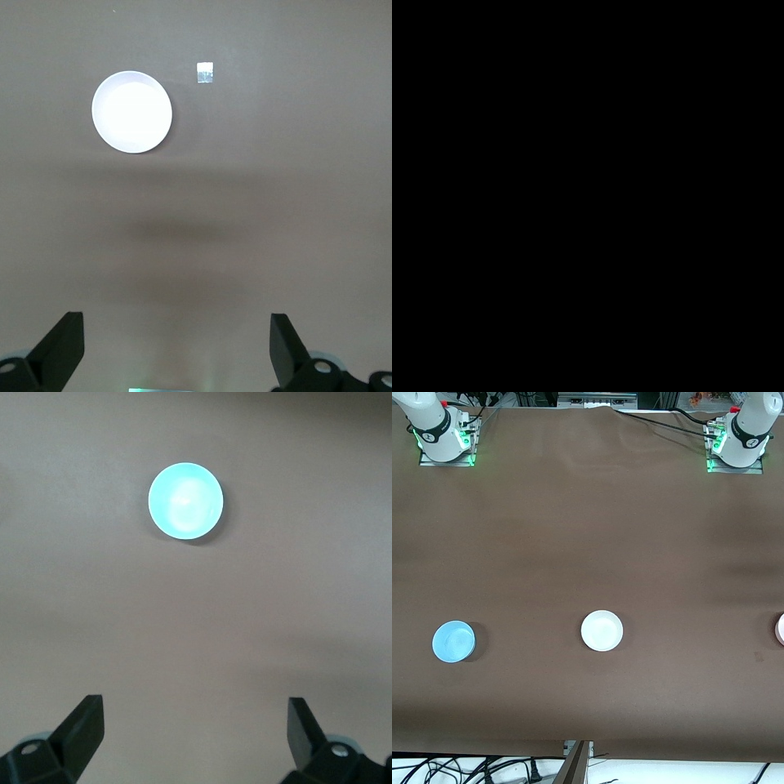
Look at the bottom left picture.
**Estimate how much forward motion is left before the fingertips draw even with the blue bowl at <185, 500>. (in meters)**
0.390 m

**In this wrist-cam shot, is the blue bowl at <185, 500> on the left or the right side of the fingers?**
left

